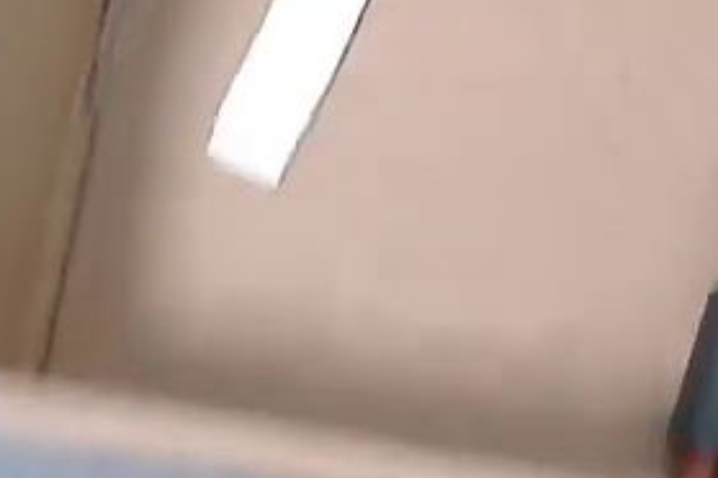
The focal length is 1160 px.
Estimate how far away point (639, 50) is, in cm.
25.4
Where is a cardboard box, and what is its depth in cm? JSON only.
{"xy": [322, 420], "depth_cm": 23.7}
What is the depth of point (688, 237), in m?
0.245
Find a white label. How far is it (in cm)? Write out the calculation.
Pixel: (297, 62)
Edge pixels: (252, 43), (331, 81)
Size in pixels = sqrt((331 - 252)^2 + (81 - 43)^2) = 88 px
Real size ≈ 1.9 cm
Depth = focal length * real size / size in pixels = 1160 * 1.9 / 88 = 25.0 cm
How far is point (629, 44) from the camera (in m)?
0.254
